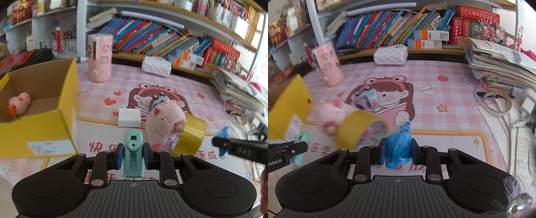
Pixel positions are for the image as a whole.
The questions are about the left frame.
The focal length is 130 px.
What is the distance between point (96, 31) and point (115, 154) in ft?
2.17

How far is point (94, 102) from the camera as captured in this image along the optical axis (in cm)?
33.1

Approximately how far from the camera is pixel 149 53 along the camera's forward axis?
1.923 ft

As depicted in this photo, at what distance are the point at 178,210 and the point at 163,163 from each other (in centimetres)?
4.3

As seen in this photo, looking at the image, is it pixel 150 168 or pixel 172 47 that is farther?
pixel 172 47

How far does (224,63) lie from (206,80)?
15.8 centimetres

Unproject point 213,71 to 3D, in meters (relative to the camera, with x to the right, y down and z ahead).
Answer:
(0.431, -0.241, 0.558)

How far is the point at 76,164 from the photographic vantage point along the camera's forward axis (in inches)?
3.00

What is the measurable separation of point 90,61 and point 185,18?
514 mm

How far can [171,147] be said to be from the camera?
0.25 metres

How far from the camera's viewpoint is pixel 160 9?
1.396 feet

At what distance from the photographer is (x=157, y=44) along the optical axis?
549 mm

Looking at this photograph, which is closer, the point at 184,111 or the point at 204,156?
the point at 204,156

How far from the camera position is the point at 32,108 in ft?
0.91

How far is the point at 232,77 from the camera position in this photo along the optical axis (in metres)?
0.38

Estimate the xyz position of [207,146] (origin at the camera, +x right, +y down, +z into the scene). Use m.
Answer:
(0.184, 0.078, 0.272)

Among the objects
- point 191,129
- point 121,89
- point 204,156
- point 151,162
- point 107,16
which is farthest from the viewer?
point 107,16
